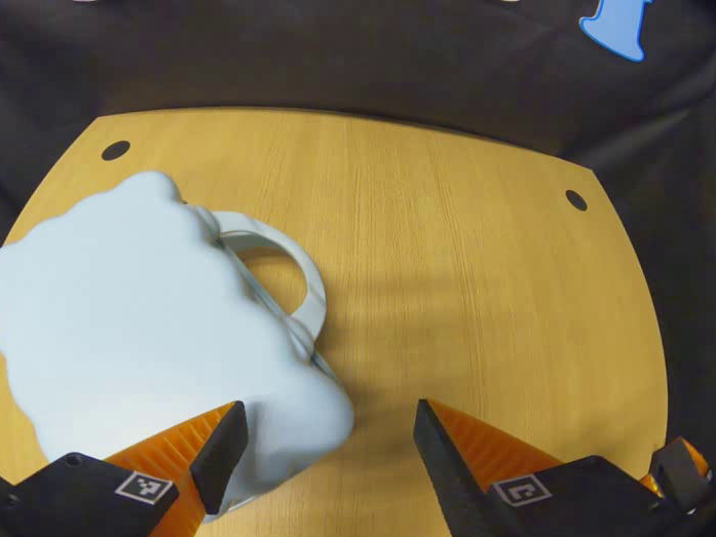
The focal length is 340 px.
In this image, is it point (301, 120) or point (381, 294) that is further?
point (301, 120)

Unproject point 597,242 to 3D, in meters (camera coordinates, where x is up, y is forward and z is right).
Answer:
(0.056, 0.484, 0.439)

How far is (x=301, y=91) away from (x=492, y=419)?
0.601 m

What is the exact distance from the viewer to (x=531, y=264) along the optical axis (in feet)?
1.402

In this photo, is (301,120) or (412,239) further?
(301,120)

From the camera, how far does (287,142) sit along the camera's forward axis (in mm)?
470

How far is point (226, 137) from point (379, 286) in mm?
365

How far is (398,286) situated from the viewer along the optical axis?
0.376 metres

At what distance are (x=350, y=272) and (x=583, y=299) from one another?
0.361m

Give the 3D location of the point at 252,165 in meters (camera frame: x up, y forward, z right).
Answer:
(0.169, 0.434, -0.150)

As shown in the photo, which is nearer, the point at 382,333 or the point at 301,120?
the point at 382,333

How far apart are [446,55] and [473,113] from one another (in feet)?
0.476

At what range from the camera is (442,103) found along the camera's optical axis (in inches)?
18.92

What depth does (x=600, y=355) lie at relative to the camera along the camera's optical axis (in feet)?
1.228

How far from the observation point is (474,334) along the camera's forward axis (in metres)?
0.361

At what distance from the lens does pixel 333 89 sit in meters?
0.465

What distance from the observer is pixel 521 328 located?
375 mm
